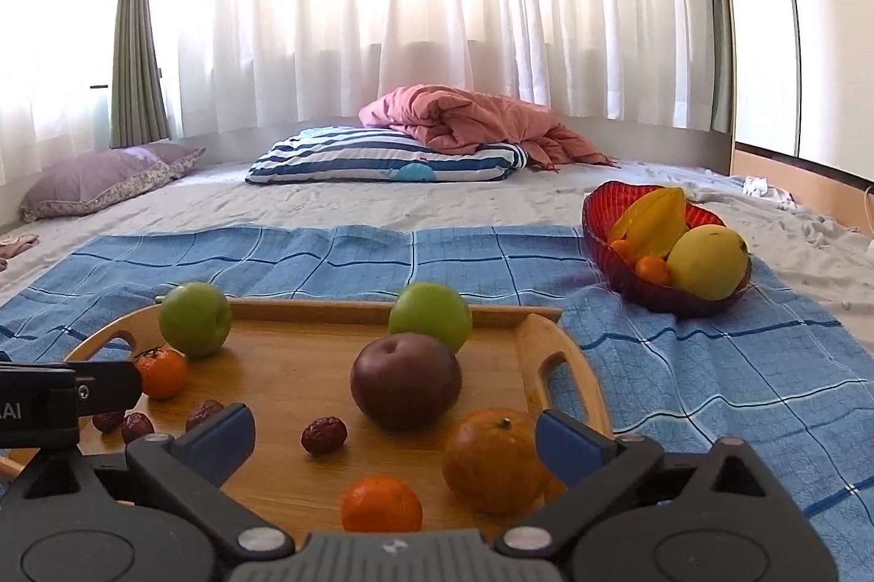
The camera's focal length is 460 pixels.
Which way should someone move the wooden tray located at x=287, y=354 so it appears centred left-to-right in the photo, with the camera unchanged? right
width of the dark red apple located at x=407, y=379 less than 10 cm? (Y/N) Y
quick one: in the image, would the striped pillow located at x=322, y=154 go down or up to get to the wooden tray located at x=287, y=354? down
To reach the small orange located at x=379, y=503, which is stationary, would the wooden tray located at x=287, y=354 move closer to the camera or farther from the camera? closer
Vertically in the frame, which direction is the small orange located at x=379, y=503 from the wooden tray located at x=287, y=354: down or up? down
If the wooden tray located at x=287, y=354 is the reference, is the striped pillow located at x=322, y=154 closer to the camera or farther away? farther
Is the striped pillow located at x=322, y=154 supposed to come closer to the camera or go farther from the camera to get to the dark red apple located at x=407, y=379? closer
